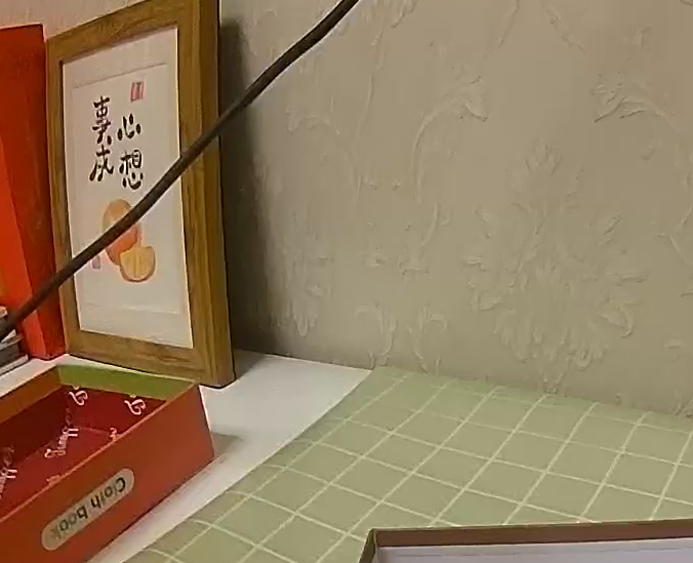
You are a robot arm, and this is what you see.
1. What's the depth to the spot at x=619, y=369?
52.1 cm
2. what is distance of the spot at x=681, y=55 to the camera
43.8 cm
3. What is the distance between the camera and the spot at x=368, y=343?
65.2 cm
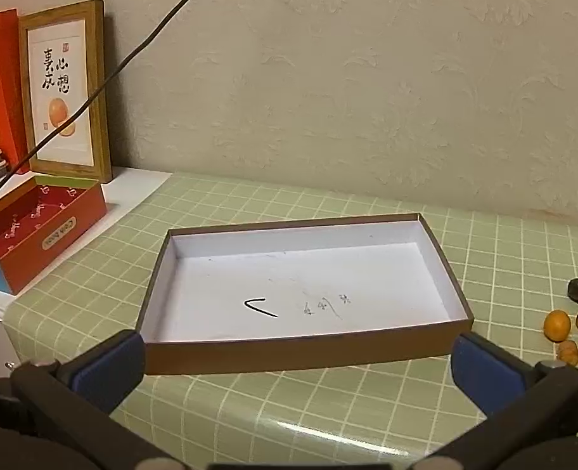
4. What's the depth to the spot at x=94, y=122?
80.7 cm
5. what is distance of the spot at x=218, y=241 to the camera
60.5 cm
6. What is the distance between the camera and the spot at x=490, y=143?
63.6 cm
